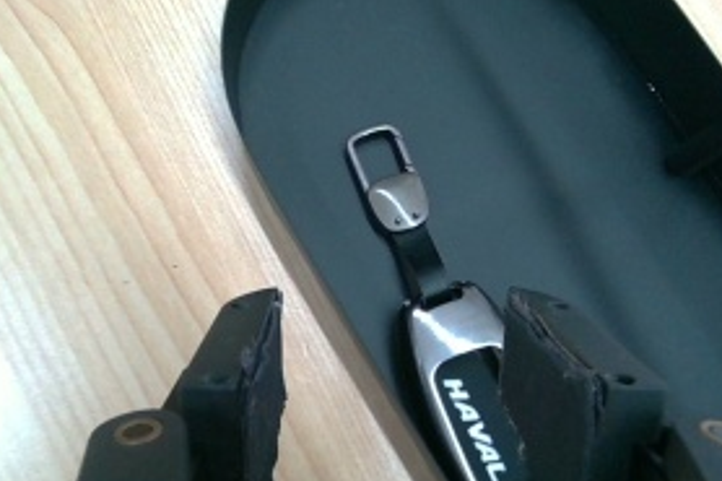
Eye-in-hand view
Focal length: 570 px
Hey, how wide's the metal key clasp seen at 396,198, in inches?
around 0.8 inches
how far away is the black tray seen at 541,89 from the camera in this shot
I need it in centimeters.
around 22.0 centimeters
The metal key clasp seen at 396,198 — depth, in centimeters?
around 20.7 centimeters
